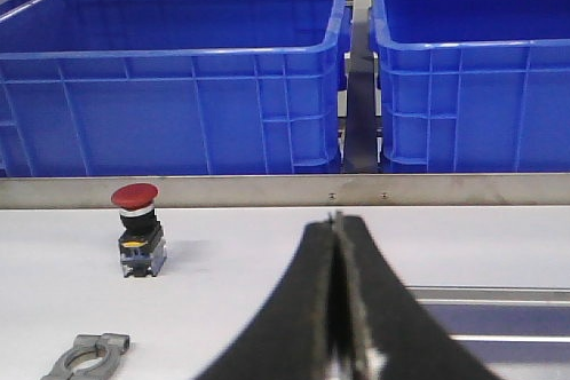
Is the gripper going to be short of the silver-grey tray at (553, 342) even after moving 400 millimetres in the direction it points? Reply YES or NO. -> NO
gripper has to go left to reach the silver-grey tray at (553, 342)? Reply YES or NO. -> NO
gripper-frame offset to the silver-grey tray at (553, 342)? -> 154 millimetres to the right, 221 millimetres down, 215 millimetres forward
